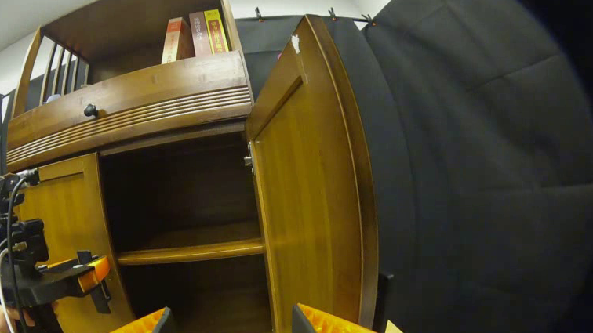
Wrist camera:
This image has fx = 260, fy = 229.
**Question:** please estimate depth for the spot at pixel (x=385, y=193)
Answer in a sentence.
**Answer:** The estimated depth of the spot at pixel (x=385, y=193) from the camera is 0.990 m.

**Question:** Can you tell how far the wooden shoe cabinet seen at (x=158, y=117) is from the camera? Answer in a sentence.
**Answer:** Relative to the camera, the wooden shoe cabinet seen at (x=158, y=117) sits at a depth of 0.374 m.

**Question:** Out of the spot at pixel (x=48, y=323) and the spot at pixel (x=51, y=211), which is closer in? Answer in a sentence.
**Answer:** Of the spot at pixel (x=48, y=323) and the spot at pixel (x=51, y=211), the one in front from the camera's view is the spot at pixel (x=48, y=323).

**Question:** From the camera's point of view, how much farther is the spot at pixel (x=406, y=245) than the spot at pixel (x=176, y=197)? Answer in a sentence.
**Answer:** Behind the spot at pixel (x=176, y=197), at a greater camera distance, sits the spot at pixel (x=406, y=245), by 0.217 m.

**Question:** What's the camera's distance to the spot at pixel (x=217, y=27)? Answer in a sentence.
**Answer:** From the lens, the spot at pixel (x=217, y=27) is about 0.578 m away.

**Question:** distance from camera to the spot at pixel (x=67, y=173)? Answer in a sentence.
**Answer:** The distance from the camera to the spot at pixel (x=67, y=173) is 0.324 m.

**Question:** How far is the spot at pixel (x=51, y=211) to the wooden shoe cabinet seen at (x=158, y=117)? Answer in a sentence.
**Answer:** A straight line from the spot at pixel (x=51, y=211) to the wooden shoe cabinet seen at (x=158, y=117) would be 0.316 m long.

